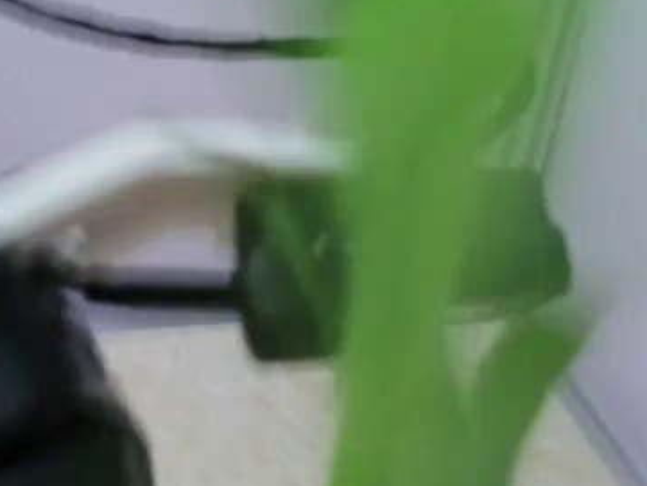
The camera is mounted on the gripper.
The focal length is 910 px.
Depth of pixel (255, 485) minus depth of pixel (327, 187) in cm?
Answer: 46.3
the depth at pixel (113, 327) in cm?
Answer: 75.0
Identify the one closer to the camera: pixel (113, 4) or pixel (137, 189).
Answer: pixel (137, 189)
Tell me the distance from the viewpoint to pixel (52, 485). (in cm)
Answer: 11.7
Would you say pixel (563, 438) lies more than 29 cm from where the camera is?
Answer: yes
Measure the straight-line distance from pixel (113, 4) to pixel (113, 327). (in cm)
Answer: 26.4
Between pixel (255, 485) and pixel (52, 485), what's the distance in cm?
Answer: 50.1
